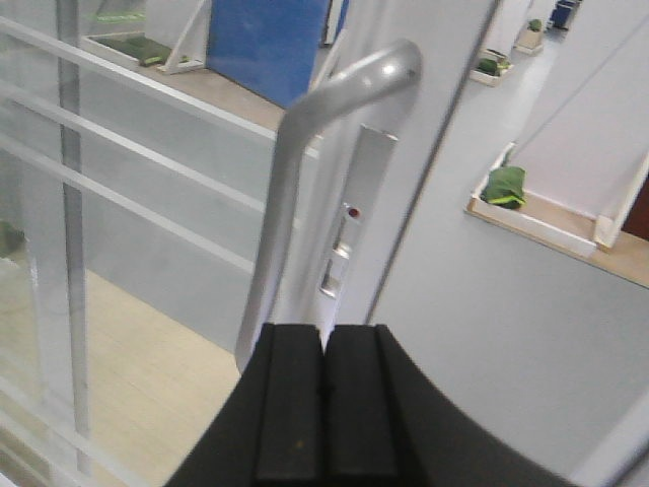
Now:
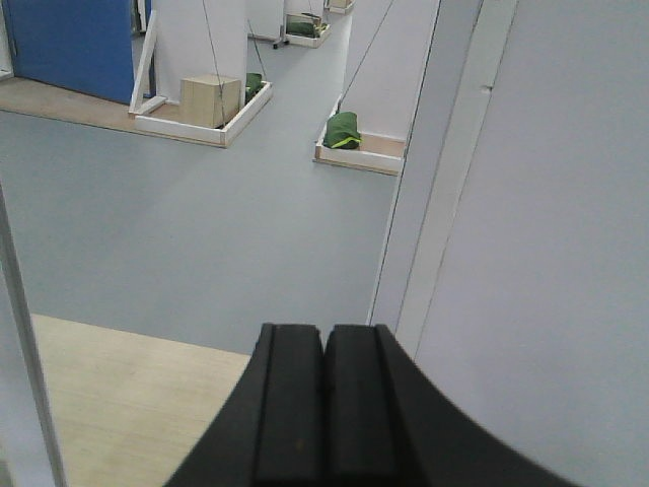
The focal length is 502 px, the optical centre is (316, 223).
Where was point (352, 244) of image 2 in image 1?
[492, 322]
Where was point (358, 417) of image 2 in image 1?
on the gripper
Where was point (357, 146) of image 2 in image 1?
[518, 207]
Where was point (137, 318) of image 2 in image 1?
hidden
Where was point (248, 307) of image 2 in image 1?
hidden
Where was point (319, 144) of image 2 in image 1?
[476, 196]
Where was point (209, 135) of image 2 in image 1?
hidden
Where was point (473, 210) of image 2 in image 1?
out of view
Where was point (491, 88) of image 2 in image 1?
out of view
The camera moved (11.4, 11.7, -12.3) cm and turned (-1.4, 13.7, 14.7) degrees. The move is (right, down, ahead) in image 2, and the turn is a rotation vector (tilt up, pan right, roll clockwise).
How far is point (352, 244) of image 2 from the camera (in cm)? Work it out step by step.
Match in image 1: (492, 322)
Lens distortion: small
Corrected for the turn = (492, 322) rotated by (1.4, -13.7, -14.7) degrees = (383, 274)
Disparity in x = 383 − 352 = 31 px
Pixels from centre = 383 − 316 = 67 px
Depth = (focal length × move right − pixels from centre × move ahead) ÷ disparity = (502 × 11.4 − 67 × (-12.3)) ÷ 31 = (5722.8 − (-824.1)) ÷ 31 = 6546.9 ÷ 31 = 211.2 cm
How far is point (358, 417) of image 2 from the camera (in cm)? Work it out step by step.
Match in image 1: it moves with the camera, so can't triangulate
Estimated depth ≈ 8.0 cm
